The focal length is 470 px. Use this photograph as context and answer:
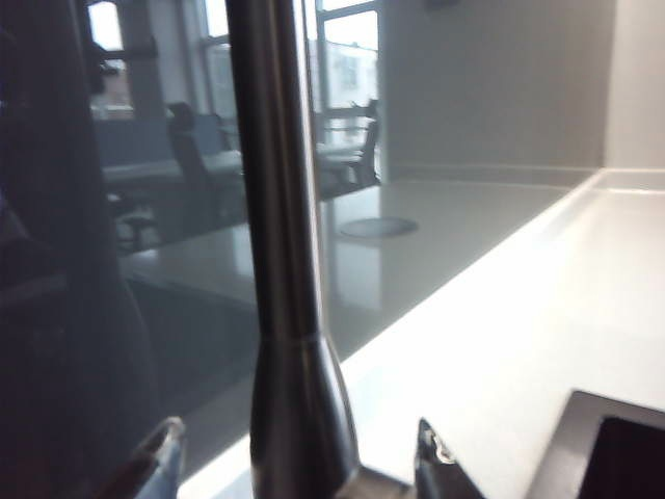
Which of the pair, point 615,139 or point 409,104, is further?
point 615,139

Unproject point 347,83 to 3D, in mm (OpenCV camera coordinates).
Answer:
(4, -109, 309)

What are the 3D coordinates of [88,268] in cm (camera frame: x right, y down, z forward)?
(-10.2, 0.7, 19.1)

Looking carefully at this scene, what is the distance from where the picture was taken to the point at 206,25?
0.218 m

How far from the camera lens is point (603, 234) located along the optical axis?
802 mm

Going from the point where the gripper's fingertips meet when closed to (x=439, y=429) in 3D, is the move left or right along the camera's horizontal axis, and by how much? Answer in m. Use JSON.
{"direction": "right", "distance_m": 0.077}

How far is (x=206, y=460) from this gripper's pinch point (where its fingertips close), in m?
0.162

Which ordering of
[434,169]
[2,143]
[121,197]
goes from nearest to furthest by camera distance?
1. [2,143]
2. [121,197]
3. [434,169]

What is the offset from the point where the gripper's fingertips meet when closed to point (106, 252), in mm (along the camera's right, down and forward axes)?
(-88, -37, 101)

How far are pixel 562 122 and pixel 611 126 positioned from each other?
1.479ft

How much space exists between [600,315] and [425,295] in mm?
202

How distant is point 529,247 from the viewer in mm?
625

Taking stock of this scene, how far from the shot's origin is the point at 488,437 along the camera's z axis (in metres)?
0.320

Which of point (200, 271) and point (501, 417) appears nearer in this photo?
point (200, 271)

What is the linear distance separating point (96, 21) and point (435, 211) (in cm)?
31.7

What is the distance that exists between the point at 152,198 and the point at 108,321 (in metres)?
0.056

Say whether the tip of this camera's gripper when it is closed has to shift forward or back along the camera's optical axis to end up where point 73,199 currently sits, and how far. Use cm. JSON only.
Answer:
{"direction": "forward", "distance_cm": 8.8}

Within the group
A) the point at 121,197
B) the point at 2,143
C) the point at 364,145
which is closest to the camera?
the point at 2,143

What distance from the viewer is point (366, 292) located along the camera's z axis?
356 millimetres

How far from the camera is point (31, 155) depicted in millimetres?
169

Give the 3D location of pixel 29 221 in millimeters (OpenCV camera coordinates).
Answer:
(-113, -10, 172)

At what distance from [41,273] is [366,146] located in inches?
8.65

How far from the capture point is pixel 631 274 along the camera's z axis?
60.8 centimetres

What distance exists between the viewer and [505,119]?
0.553 m

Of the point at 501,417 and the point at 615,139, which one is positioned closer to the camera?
the point at 501,417

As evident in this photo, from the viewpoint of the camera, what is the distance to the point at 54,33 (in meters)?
0.169

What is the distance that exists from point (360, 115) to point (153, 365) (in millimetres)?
205
